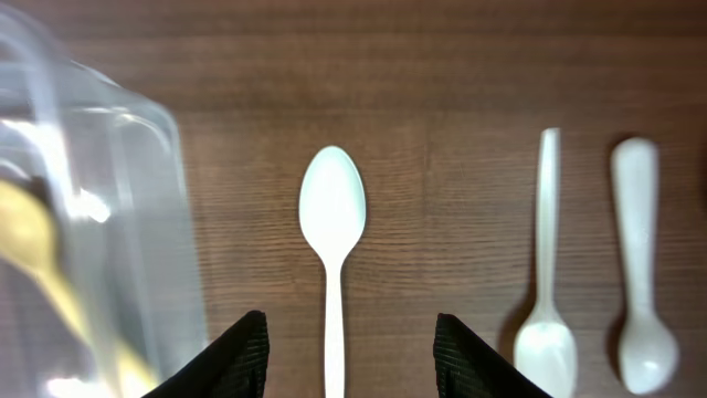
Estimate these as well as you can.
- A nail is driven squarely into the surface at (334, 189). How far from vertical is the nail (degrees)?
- around 2°
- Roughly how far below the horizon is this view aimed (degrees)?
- around 83°
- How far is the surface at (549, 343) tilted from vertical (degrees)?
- around 89°
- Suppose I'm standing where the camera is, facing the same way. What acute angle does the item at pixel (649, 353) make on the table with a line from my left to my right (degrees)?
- around 79°
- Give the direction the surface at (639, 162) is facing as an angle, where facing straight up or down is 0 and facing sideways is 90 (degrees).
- around 8°
